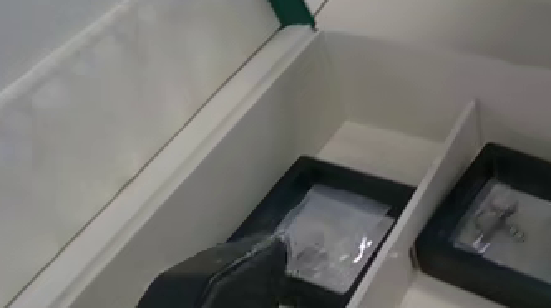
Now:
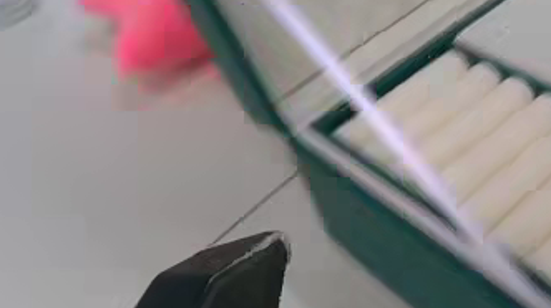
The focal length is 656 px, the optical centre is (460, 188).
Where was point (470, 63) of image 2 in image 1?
hidden
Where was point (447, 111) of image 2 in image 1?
out of view
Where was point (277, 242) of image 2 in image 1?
on the gripper
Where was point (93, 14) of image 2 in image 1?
out of view
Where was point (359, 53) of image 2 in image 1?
out of view
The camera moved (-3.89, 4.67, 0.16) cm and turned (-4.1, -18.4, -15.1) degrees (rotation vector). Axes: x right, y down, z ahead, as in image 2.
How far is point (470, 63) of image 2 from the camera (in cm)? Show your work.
Same point in image 1: hidden, so can't triangulate
Estimated depth ≈ 24.8 cm
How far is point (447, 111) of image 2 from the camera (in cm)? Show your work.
Same point in image 1: out of view, so can't triangulate
Estimated depth ≈ 22.5 cm
